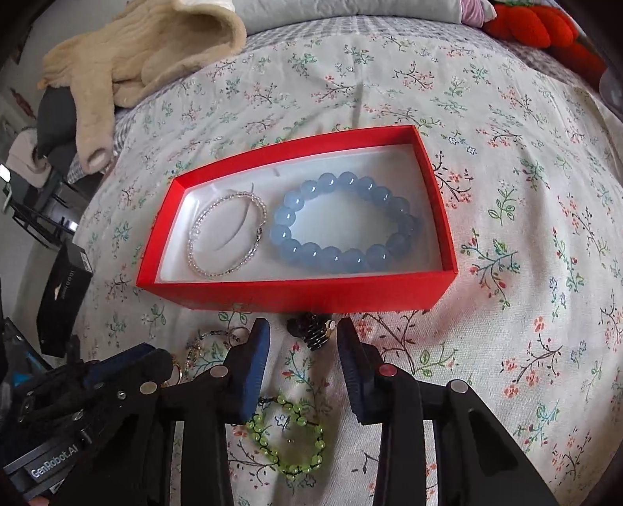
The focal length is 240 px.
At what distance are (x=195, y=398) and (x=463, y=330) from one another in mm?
135

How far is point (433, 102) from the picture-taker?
0.216 meters

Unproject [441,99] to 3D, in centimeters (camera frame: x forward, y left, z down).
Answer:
(22.0, -15.9, -19.0)

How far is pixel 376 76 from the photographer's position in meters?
0.255

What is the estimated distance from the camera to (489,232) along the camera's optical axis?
13.4 cm

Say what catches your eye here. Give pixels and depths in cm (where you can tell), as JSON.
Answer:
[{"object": "cream fleece garment", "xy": [135, 65]}, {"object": "red box", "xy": [296, 295], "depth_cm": 11.2}, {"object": "silver bangle", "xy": [228, 240]}, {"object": "black box", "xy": [63, 297]}, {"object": "blue bead bracelet", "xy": [344, 224]}, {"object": "green bead bracelet", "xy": [288, 438]}]

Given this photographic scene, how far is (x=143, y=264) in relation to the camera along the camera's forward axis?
135mm

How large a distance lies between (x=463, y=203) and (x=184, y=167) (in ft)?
0.973

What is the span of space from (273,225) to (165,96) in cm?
50.5

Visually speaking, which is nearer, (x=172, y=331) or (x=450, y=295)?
(x=450, y=295)

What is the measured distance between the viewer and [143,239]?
228mm

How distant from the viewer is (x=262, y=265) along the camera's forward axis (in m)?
0.131

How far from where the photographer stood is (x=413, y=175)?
11.8 centimetres

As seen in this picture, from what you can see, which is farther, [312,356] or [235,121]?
[235,121]

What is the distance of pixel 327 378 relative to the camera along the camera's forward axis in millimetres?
130

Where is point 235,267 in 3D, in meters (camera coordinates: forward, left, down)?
(0.137, 0.045, 0.008)

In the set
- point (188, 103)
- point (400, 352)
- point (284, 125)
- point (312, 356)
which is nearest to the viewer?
point (400, 352)

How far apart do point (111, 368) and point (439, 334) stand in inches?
7.30
